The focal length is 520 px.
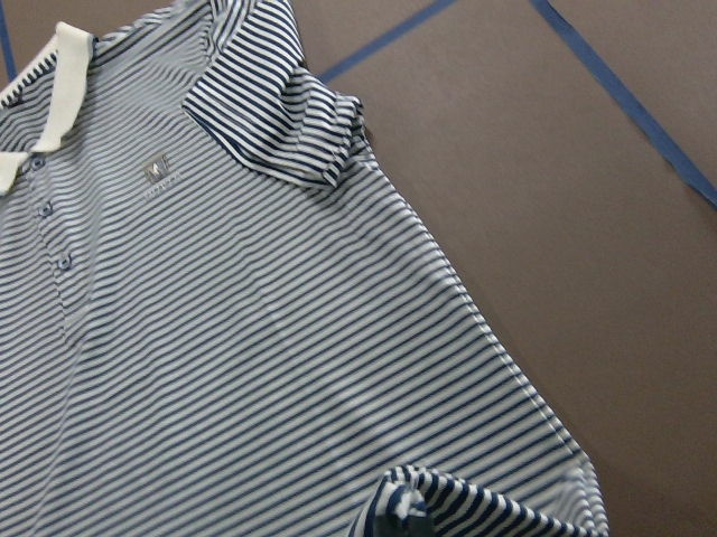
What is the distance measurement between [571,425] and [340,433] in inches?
4.70

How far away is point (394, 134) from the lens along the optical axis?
33.7cm

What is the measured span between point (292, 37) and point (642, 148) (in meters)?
0.234

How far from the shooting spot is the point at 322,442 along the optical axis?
0.285 meters

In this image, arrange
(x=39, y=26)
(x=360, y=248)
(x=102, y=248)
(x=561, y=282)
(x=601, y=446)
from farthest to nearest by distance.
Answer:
(x=39, y=26)
(x=102, y=248)
(x=360, y=248)
(x=561, y=282)
(x=601, y=446)

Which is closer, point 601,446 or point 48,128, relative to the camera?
point 601,446

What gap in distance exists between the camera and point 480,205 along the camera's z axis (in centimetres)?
30.5

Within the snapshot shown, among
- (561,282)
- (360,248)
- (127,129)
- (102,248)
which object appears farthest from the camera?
(127,129)

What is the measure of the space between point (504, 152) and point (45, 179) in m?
0.360

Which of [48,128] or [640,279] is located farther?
[48,128]

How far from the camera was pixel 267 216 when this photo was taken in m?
0.343

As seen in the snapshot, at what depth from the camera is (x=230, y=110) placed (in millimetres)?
356

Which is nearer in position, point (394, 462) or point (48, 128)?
point (394, 462)

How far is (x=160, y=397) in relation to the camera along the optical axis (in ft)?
1.077

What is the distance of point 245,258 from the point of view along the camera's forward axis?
1.108 feet

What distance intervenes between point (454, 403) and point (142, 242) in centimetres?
24.6

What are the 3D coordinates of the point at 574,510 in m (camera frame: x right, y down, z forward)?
(0.092, 0.105, 0.221)

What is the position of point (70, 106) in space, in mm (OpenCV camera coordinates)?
(-241, -133, 429)

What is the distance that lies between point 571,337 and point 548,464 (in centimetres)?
6.5

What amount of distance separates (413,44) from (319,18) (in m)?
0.082

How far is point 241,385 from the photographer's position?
0.313 meters

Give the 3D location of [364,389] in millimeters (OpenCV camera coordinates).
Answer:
(3, 68, 288)

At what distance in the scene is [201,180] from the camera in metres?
0.372
